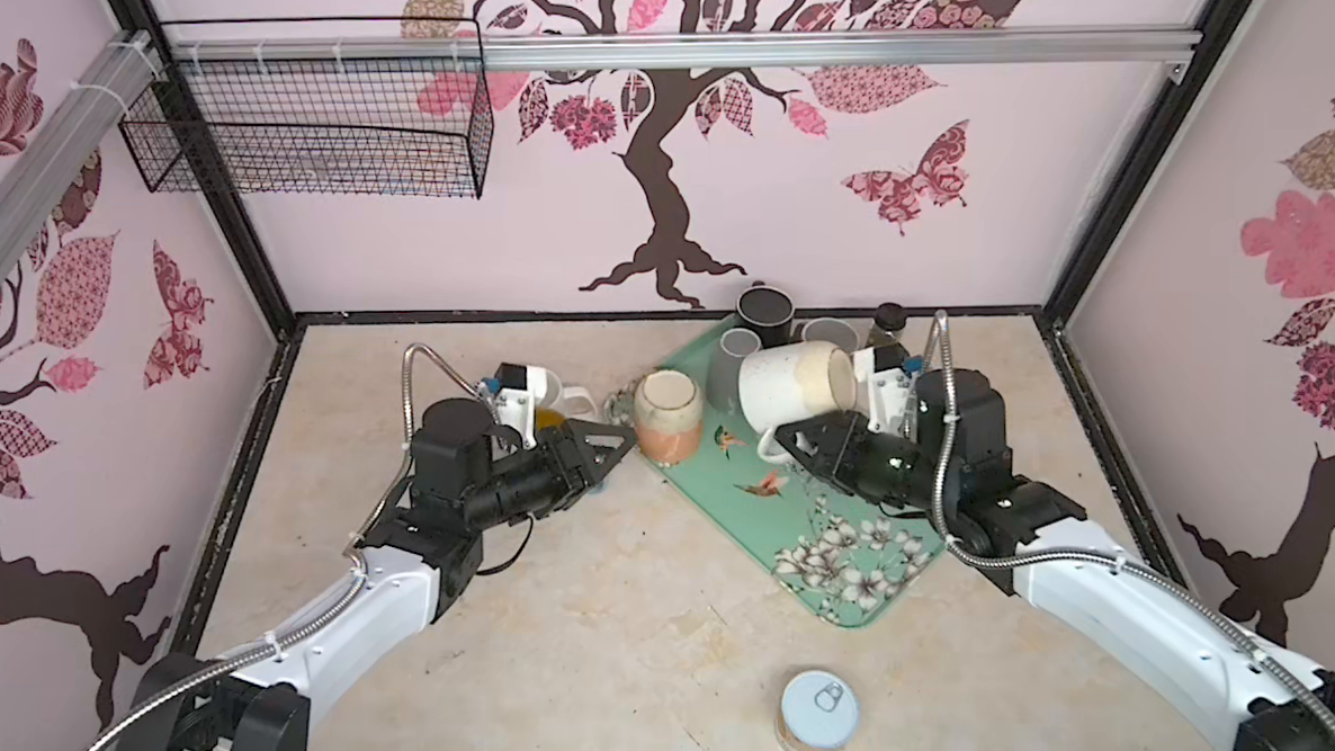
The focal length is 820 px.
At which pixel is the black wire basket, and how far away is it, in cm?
(270, 91), 95.0 cm
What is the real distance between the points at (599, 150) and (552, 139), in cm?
6.5
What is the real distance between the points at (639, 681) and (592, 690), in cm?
5.2
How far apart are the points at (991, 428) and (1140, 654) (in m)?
0.189
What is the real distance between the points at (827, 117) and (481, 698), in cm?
81.5
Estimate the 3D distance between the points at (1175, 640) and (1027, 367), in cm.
75.6
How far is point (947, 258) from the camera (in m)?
1.216
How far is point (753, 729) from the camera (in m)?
0.852
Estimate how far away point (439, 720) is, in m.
0.870
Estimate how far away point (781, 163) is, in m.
1.091
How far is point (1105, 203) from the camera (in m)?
1.118
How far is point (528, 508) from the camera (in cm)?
74.1
